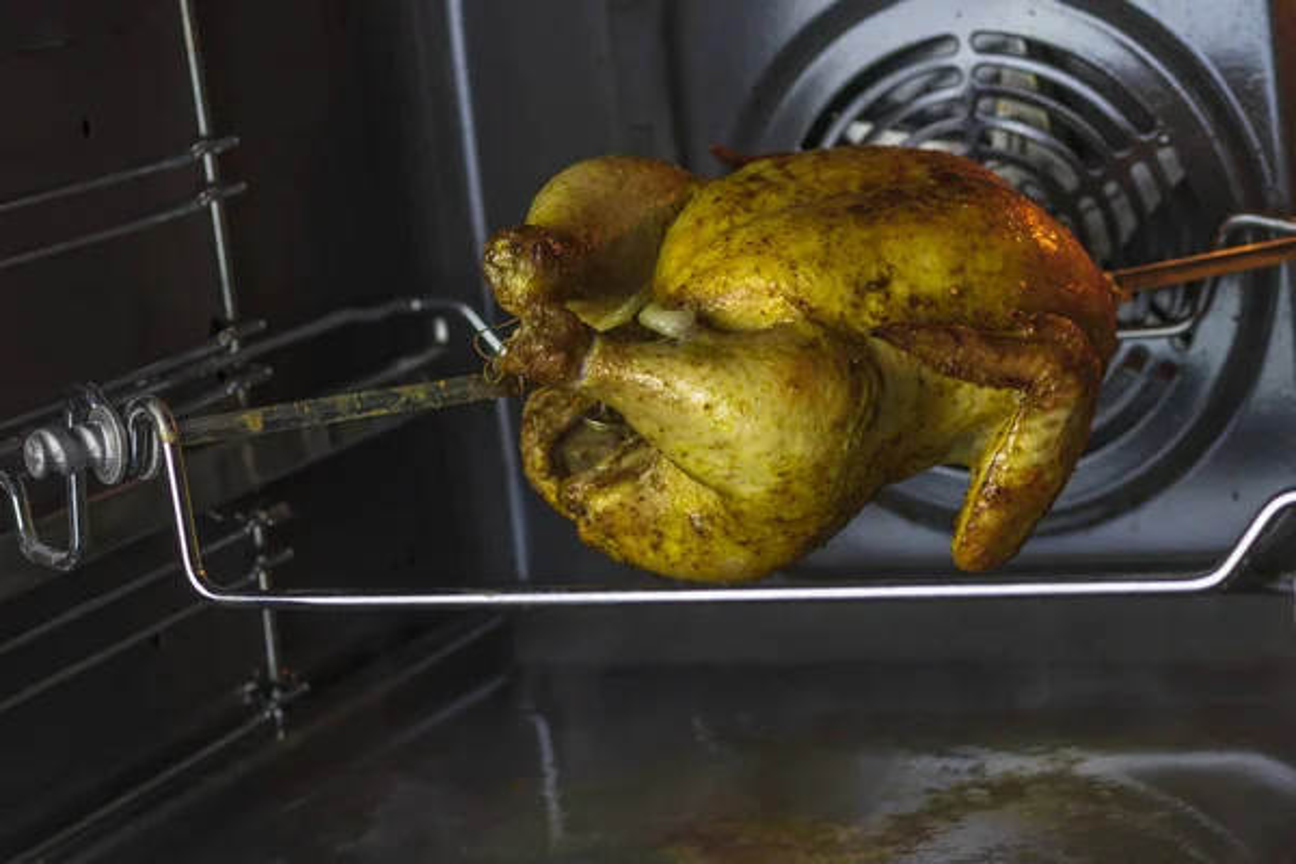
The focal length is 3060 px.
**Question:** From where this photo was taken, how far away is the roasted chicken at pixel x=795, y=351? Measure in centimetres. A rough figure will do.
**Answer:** 107 centimeters

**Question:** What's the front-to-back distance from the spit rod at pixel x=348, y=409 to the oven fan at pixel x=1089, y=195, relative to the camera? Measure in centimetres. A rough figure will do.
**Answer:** 29 centimeters

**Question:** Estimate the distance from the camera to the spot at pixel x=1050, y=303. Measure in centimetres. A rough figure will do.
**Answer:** 111 centimeters

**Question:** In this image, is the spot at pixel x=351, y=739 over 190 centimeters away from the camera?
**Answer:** nope

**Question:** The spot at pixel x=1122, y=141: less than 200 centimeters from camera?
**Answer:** yep

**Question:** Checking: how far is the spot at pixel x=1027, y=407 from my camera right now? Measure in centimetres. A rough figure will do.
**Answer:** 110 centimeters

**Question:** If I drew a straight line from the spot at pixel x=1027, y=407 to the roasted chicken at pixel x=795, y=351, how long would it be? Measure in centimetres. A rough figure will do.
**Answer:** 9 centimeters

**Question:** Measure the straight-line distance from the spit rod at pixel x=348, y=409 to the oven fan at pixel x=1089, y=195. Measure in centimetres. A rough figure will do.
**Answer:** 42 centimeters

